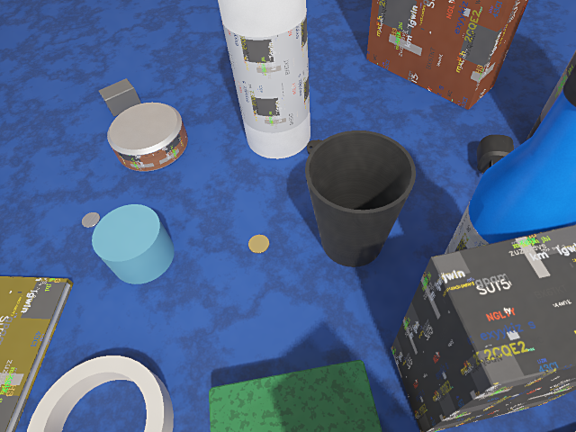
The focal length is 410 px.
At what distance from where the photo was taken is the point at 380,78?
1.769 ft

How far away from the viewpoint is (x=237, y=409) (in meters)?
0.286

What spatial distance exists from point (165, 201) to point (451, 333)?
0.331 meters

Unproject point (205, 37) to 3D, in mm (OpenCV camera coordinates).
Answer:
(-124, -269, 623)

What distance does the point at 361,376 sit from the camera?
0.961ft

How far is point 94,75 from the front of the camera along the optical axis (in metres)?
0.588

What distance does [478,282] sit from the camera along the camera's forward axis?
204 mm

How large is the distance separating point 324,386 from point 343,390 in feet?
0.044

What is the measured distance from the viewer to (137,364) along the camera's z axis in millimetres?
325

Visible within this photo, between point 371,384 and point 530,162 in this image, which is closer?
point 530,162

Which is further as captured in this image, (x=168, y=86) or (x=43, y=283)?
(x=168, y=86)

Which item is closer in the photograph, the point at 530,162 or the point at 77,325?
the point at 530,162

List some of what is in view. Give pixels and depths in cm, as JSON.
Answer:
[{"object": "plug", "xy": [492, 150], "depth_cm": 41.1}, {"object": "can", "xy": [148, 136], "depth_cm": 45.7}, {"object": "cup", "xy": [357, 185], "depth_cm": 38.3}, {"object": "cylinder", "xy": [133, 244], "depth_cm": 36.5}]

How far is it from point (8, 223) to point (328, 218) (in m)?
0.356

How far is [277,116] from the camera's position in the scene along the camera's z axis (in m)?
0.421

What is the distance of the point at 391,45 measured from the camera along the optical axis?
0.517m

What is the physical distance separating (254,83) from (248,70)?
0.013 meters

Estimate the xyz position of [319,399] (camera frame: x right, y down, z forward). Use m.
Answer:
(0.022, 0.127, 0.286)
